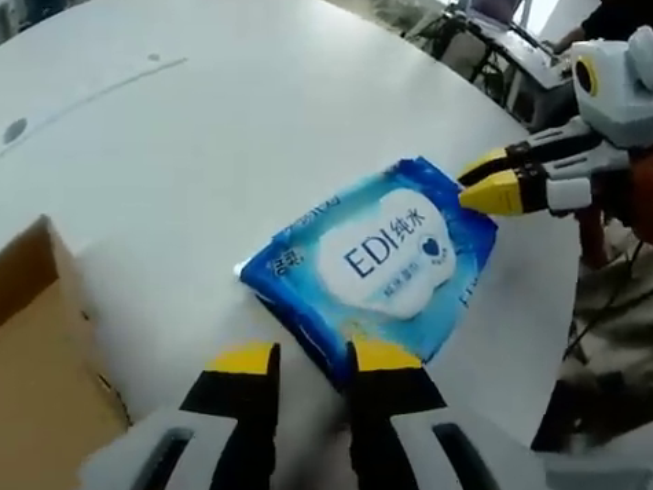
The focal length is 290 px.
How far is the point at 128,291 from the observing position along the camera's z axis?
0.507ft

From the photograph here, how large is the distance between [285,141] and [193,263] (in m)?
0.139

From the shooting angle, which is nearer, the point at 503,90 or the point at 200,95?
the point at 200,95

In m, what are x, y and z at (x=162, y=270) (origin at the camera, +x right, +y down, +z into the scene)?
(-0.106, 0.019, 0.168)

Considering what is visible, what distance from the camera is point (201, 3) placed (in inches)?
15.61

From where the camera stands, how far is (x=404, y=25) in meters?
1.739

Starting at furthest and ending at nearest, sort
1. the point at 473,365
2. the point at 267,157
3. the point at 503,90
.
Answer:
1. the point at 503,90
2. the point at 267,157
3. the point at 473,365

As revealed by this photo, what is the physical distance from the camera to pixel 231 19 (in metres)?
0.368

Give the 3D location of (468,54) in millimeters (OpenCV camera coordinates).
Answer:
(1020, -1292, 1529)

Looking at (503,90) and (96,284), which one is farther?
(503,90)

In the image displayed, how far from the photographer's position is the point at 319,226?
172mm

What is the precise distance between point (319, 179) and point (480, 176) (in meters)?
0.133

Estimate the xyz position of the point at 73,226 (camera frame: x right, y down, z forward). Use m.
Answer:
(-0.191, -0.008, 0.158)

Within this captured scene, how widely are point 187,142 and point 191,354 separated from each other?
17.5 cm

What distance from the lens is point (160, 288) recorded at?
6.40 inches

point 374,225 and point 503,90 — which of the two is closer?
point 374,225

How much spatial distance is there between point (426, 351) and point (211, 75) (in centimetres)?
34.4

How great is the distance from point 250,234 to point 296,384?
0.105m

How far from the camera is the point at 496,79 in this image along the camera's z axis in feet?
5.096

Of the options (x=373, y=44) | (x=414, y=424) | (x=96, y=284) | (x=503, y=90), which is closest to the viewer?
(x=414, y=424)

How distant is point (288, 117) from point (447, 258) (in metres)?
0.197

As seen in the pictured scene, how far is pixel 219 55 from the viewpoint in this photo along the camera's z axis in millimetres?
298

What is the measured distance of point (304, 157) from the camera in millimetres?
244
